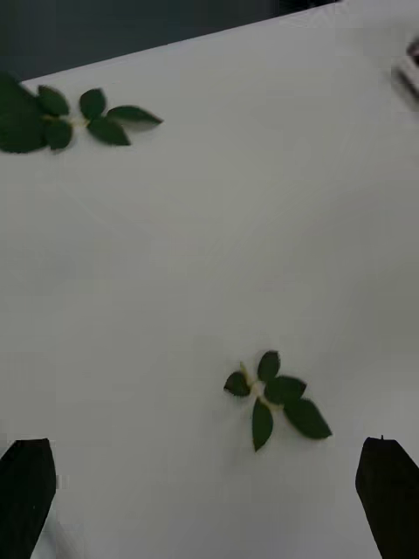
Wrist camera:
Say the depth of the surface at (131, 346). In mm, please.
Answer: Roughly 367 mm from the viewpoint.
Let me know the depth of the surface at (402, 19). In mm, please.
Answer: Maybe 822 mm.
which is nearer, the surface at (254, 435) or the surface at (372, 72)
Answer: It looks like the surface at (254, 435) is nearer.
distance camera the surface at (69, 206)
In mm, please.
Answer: Somewhere near 397 mm.
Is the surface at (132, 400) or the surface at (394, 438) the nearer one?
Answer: The closer one is the surface at (132, 400).
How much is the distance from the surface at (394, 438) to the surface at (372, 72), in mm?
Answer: My estimate is 697 mm.
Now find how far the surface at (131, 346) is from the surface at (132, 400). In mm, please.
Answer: Estimated: 55 mm.
